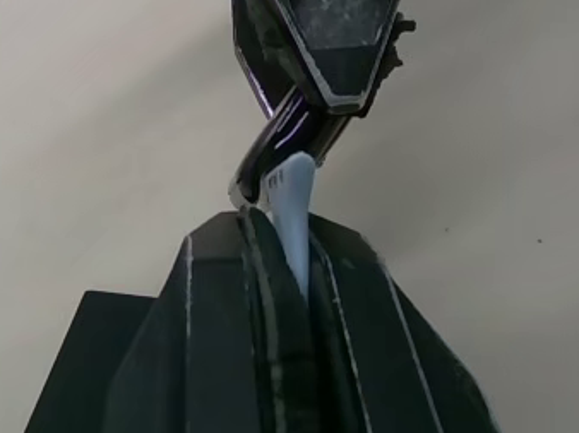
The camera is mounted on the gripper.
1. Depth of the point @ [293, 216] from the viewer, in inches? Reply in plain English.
I'd estimate 3.2 inches.
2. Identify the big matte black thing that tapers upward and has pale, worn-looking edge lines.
It looks like the robot's gripper, seen from the wrist.
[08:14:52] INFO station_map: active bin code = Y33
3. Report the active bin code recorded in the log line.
The active bin code is Y33.
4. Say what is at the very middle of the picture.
It is a narrow, pale bluish strip with a few small dark marks near its upper end.
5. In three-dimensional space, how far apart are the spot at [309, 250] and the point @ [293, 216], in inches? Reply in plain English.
I get 0.2 inches.
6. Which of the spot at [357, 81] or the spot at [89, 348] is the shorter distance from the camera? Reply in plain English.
The nearer one is the spot at [357, 81].
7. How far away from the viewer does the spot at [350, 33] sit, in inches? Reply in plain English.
3.6 inches.
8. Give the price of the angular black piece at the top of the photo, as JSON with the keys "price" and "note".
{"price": null, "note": "The price can't be told from the photo."}
